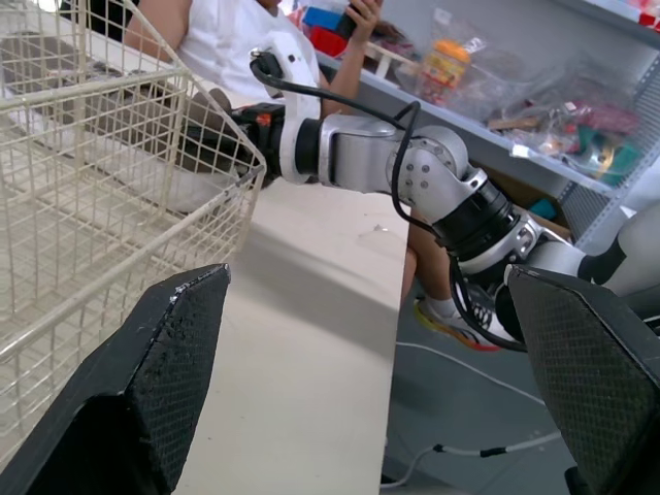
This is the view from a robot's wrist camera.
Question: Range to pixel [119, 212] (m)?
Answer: 0.343m

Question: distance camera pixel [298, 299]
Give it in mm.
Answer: 345mm

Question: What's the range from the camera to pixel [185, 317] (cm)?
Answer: 7.4cm

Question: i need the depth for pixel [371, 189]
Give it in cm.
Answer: 34.9cm

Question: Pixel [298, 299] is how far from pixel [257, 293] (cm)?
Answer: 3.6cm

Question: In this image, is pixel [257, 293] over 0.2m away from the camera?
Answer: yep

